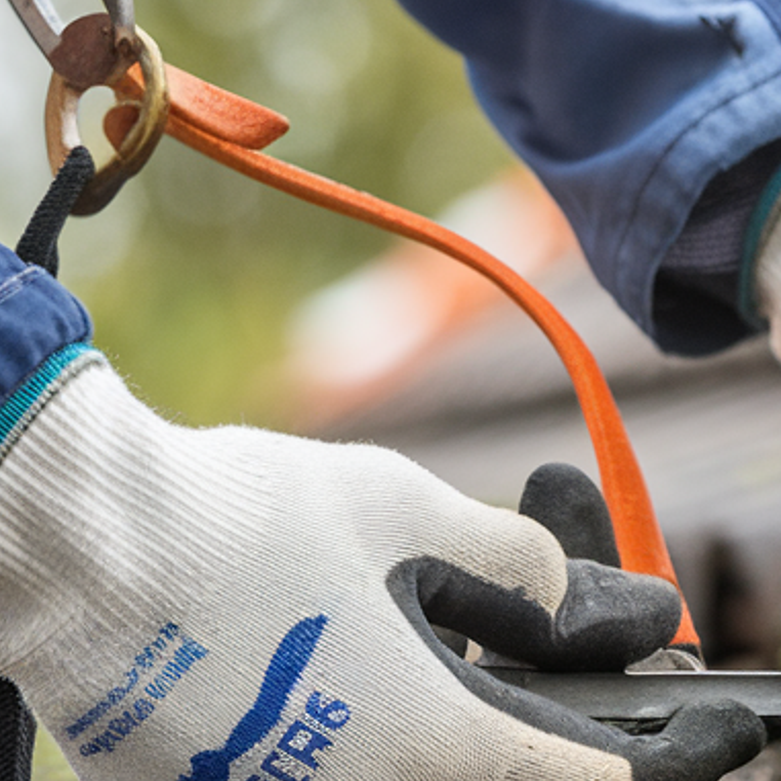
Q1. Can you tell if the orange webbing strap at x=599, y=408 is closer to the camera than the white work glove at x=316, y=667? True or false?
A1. False

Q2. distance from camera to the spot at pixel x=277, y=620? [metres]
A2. 0.709 m

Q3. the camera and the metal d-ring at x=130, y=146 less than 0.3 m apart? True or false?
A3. False

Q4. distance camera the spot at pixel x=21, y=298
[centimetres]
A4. 70.7 cm

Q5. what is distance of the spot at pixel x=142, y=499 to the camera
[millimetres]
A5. 710 mm

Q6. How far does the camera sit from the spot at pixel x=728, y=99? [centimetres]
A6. 83.1 cm

